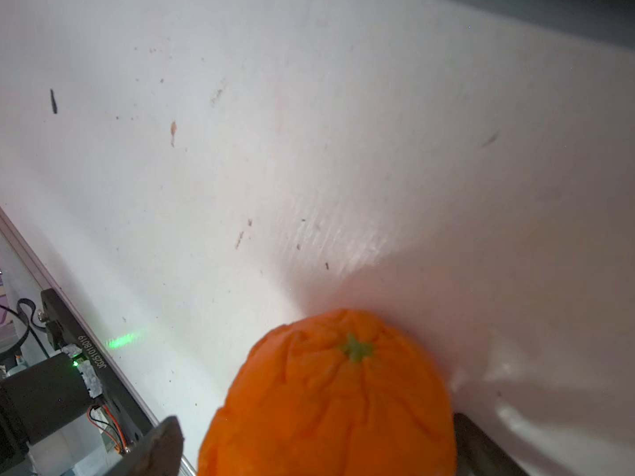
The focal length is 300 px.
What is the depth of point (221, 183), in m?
0.13
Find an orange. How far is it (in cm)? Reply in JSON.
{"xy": [329, 425], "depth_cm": 6.4}
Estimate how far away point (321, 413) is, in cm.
6.6
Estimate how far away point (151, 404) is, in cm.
26.3
